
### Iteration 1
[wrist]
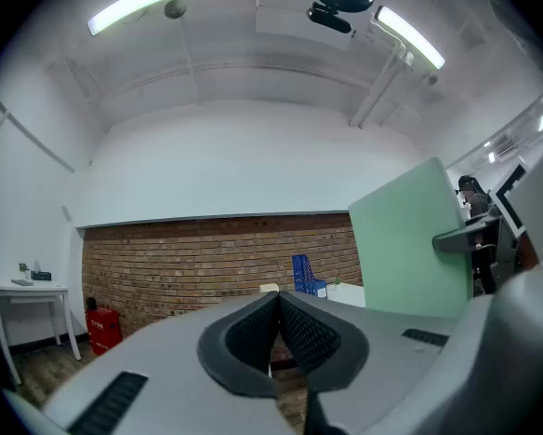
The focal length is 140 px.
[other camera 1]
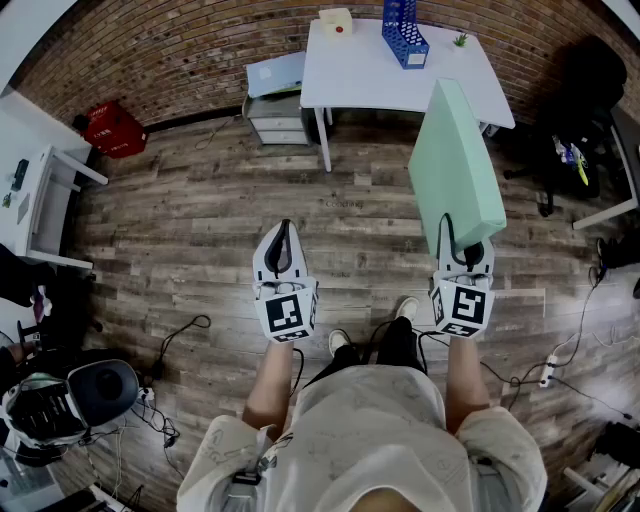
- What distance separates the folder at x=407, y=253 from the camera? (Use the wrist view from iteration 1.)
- about 18.4 cm

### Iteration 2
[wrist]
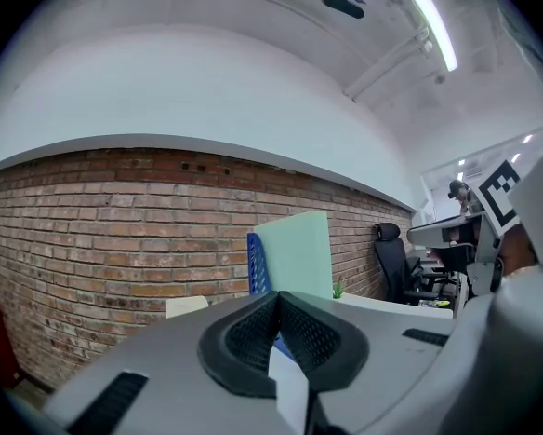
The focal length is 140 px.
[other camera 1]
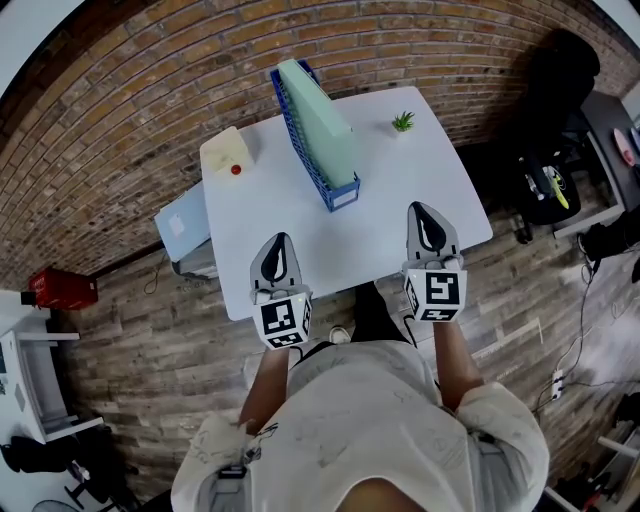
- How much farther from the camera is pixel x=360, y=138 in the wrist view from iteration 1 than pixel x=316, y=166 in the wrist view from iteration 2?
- 89.6 cm
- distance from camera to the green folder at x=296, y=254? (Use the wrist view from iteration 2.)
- about 26.5 cm
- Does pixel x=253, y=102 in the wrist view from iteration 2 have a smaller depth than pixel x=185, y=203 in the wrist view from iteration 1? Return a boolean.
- true
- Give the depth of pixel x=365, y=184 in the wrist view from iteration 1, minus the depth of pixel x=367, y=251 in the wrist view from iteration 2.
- 35.3 cm
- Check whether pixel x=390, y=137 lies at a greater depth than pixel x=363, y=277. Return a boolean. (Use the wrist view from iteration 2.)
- true
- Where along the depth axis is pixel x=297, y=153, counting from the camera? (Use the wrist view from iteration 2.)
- about 66.1 cm
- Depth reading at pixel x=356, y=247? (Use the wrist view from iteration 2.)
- about 94.6 cm
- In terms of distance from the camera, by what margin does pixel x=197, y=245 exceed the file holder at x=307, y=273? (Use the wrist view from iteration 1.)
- about 20.5 cm
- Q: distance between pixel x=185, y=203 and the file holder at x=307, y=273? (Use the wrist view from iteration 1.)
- about 110.7 cm
